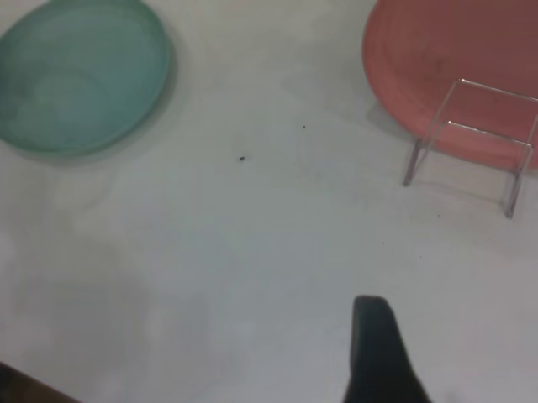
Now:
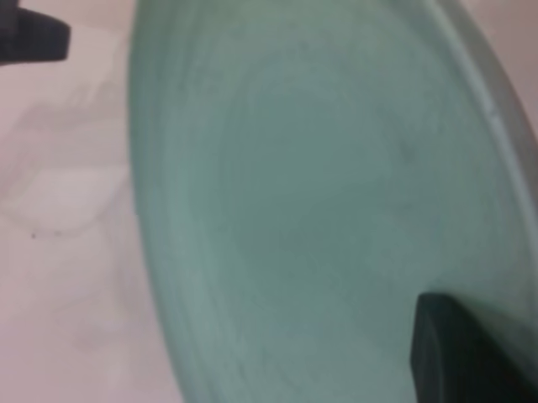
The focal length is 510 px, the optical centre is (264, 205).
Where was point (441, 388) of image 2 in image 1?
on the gripper
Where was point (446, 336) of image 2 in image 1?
on the gripper
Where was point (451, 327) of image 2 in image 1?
on the gripper
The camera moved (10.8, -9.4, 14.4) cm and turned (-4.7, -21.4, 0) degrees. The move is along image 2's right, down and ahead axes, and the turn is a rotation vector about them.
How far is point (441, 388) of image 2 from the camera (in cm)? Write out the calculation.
Match in image 1: it moves with the camera, so can't triangulate
Estimated depth ≈ 8.8 cm
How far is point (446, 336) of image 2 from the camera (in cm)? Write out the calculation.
Match in image 1: it moves with the camera, so can't triangulate
Estimated depth ≈ 10.3 cm
